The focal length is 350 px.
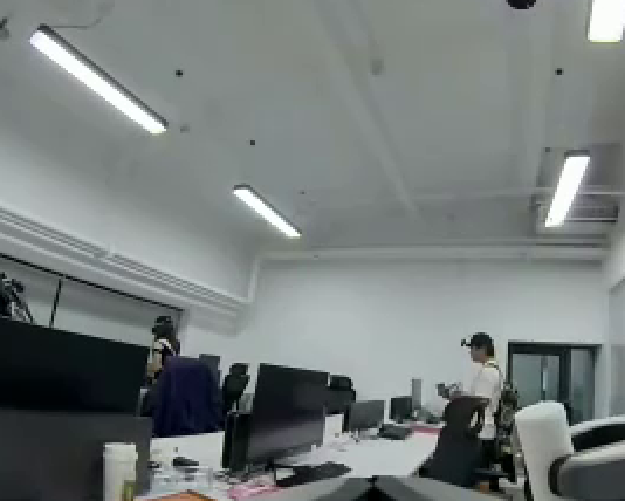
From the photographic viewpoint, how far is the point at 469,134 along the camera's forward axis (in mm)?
3304

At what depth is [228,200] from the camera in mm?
5130

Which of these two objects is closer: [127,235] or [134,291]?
[127,235]

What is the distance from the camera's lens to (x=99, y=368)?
1040mm

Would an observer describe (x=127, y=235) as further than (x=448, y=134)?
Yes

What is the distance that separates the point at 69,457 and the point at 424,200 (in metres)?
4.345

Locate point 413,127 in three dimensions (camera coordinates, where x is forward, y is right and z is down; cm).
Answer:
(339.4, 97.8, -125.5)

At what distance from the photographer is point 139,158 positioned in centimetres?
425.5

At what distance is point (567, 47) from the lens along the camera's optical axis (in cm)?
217.6

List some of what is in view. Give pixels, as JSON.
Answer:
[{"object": "distance", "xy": [481, 380]}]

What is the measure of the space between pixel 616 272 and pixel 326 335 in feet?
12.215

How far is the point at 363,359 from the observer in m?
4.451

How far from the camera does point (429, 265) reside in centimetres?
452.3

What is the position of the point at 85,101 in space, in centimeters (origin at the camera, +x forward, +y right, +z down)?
(334.1, -234.9, -155.5)

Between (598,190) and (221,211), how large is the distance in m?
4.870

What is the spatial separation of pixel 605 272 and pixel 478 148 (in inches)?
84.63

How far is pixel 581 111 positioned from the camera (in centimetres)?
266.2

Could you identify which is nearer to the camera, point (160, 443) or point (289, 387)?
point (289, 387)
